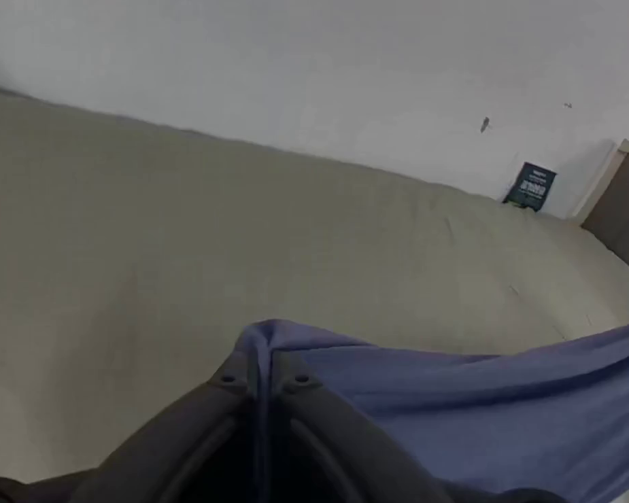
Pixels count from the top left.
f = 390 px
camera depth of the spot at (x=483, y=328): 22.9in
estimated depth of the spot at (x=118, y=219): 19.0in
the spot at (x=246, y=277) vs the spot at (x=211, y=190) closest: The spot at (x=246, y=277)
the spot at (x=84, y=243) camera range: 16.8in
